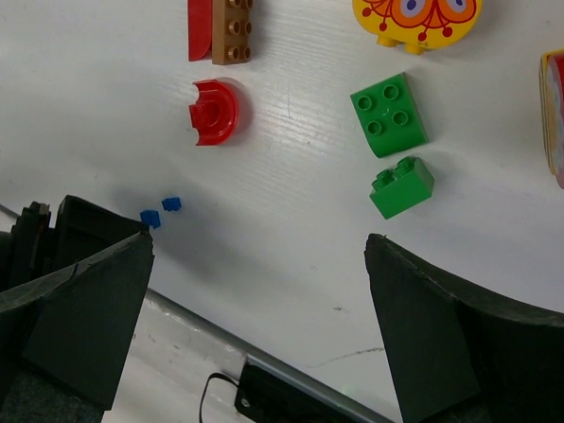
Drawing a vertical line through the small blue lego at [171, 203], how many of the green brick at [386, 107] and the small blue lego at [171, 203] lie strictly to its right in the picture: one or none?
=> one
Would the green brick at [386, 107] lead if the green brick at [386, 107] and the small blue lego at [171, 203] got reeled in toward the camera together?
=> yes
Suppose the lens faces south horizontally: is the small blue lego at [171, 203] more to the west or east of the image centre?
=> east
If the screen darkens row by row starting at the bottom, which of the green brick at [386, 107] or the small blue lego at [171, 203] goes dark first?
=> the small blue lego
